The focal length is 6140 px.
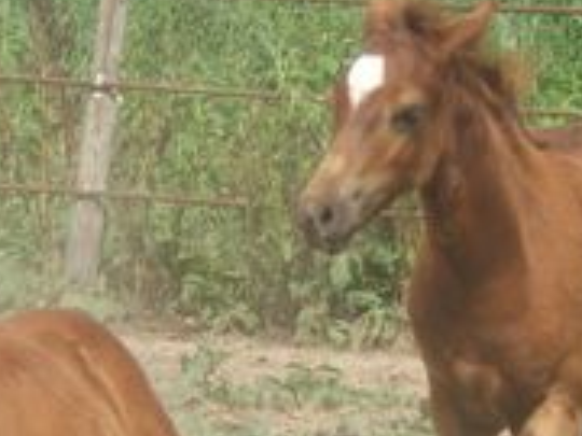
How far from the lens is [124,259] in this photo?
2621 cm

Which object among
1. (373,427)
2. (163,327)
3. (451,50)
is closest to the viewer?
(451,50)

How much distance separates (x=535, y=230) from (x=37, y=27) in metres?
11.8

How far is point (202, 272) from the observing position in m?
26.0

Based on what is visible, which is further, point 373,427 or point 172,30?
point 172,30

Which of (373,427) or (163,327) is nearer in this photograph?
(373,427)

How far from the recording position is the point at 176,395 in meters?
22.1

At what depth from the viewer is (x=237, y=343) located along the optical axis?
987 inches

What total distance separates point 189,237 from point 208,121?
73 centimetres

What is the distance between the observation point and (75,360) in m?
12.8

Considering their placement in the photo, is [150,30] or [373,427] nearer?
[373,427]

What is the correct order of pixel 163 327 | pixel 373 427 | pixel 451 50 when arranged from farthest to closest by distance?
pixel 163 327, pixel 373 427, pixel 451 50

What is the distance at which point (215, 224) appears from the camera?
26.1m

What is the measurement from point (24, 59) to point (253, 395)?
5.22 metres

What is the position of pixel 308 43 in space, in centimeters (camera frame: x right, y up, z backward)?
(8, 78, -2735)

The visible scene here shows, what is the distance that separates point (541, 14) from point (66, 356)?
15.2 meters

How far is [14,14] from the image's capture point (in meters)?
28.1

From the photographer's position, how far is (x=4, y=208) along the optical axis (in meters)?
26.5

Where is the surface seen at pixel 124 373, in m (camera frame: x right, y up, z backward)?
(-0.35, -0.33, -12.96)

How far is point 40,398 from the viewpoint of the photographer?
12173 mm

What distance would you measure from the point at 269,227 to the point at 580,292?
1004 centimetres

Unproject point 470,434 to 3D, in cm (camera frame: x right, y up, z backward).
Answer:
(46, -55, -1571)

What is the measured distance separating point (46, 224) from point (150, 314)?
71cm
